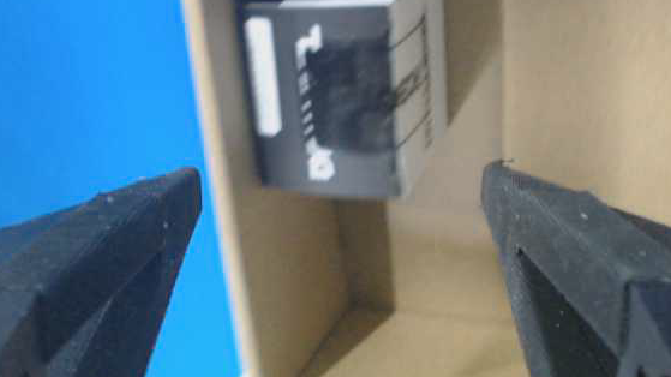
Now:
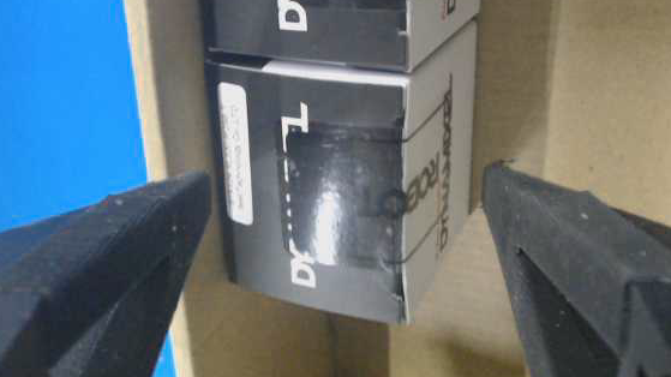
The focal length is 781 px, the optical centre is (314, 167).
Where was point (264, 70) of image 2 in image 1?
[281, 5]
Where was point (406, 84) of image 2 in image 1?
[391, 3]
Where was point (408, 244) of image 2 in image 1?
[401, 133]
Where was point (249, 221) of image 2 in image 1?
[276, 130]
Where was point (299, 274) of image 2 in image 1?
[317, 167]
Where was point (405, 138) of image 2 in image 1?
[392, 46]
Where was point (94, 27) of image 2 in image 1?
[126, 3]
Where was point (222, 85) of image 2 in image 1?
[251, 20]
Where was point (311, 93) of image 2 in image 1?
[319, 18]
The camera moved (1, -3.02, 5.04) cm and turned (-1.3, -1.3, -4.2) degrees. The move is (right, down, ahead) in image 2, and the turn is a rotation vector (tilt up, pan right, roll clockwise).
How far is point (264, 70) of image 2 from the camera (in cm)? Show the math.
Match in image 1: (281, 5)
Lens distortion: small
Without the rotation = (281, 5) rotated by (1.3, 1.3, 4.2) degrees = (311, -15)
Parallax in y = -15 - 70 = -85 px
Pixels from centre = -15 - 167 = -182 px
Depth = (focal length * move down - pixels from centre * move ahead) / parallax = (781 * (-3.02) - (-182) * 5.04) / (-85) = (-2358.62 - (-917.28)) / (-85) = -1441.34 / (-85) = 17.0 cm
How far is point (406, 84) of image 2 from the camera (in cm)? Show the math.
Match in image 1: (391, 3)
Lens distortion: small
Without the rotation = (391, 3) rotated by (1.3, 1.3, 4.2) degrees = (422, -9)
Parallax in y = -9 - 84 = -93 px
Pixels from centre = -9 - 167 = -176 px
Depth = (focal length * move down - pixels from centre * move ahead) / parallax = (781 * (-3.02) - (-176) * 5.04) / (-93) = (-2358.62 - (-887.04)) / (-93) = -1471.58 / (-93) = 15.8 cm
